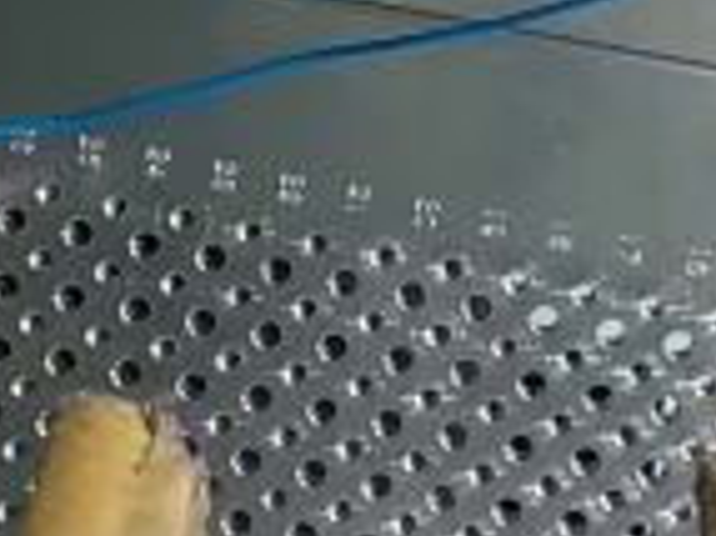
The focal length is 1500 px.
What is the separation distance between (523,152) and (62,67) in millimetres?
135

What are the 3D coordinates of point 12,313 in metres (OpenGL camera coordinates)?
(-0.103, -0.013, -0.456)

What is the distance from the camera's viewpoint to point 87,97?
17.34 inches

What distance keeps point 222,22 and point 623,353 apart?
5.91 inches

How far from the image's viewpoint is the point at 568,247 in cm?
43.3

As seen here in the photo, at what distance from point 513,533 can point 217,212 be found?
0.13 metres

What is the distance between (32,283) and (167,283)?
40 mm

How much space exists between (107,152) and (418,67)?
0.309 feet

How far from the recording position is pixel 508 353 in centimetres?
44.4

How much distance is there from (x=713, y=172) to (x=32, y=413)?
0.21 metres

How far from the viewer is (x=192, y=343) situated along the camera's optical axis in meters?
0.45

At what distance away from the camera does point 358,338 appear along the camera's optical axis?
44.5 centimetres

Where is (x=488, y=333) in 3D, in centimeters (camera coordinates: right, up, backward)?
(3.8, -1.9, -44.1)

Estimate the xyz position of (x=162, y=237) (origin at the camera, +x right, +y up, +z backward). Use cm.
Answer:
(-5.7, 0.9, -44.6)

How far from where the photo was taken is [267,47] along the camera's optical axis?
0.43m

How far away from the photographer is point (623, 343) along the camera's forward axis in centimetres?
43.7

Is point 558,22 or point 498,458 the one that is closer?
point 558,22

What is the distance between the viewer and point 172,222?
1.460ft

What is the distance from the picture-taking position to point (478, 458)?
44.9 centimetres

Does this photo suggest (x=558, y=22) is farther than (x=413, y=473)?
No
